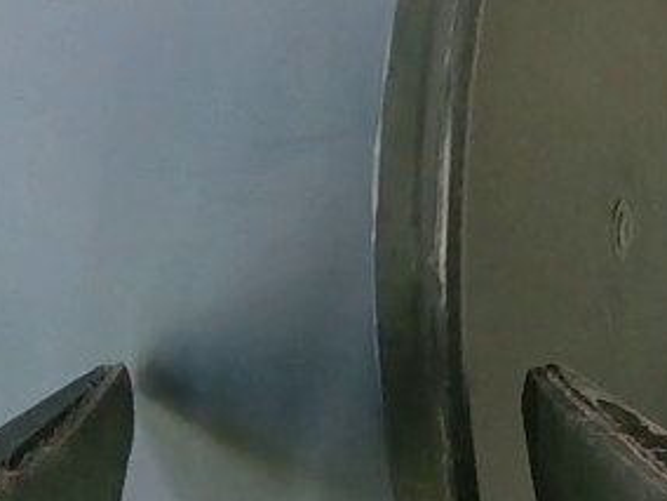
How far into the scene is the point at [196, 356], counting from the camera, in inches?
roughly 5.5 in
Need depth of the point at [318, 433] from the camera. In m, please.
roughly 0.130 m
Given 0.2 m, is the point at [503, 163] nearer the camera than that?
yes
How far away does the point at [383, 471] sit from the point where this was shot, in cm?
roughly 12.5 cm
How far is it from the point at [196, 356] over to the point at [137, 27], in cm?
roughly 5.4 cm
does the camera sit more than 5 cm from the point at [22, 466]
yes
